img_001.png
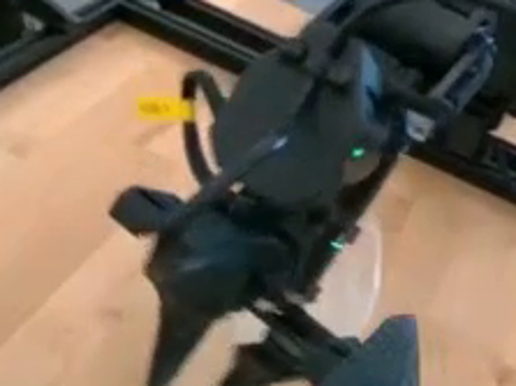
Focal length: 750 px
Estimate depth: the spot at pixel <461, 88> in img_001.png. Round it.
14 inches

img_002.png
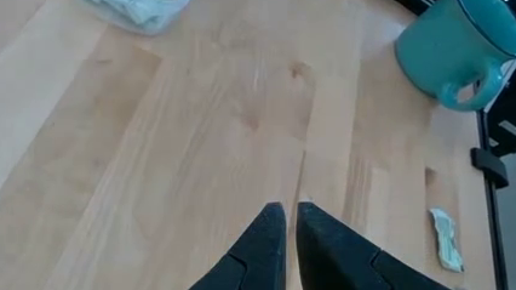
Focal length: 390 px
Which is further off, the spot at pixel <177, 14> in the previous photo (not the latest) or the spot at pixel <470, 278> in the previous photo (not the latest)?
the spot at pixel <177, 14> in the previous photo (not the latest)

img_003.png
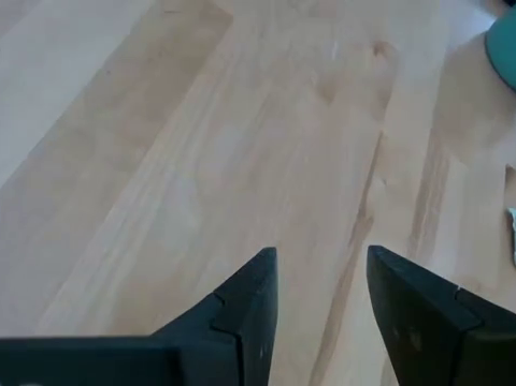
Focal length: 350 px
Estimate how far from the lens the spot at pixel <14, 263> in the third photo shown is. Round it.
7 inches

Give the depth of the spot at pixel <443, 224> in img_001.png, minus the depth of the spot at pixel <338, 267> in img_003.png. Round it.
17 inches

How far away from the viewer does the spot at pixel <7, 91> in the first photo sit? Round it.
26 inches

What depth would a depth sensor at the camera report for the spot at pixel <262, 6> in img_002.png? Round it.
16 inches

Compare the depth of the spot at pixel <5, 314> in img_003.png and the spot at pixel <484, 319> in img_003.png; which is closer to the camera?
the spot at pixel <484, 319> in img_003.png

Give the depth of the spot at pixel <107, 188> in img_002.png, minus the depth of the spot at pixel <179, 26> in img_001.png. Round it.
-21 inches

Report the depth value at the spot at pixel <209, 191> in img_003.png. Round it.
8 inches

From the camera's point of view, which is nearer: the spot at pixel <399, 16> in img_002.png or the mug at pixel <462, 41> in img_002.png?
the mug at pixel <462, 41> in img_002.png

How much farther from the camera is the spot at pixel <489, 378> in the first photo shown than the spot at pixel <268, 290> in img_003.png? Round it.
18 inches

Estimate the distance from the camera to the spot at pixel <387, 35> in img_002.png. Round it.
19 inches

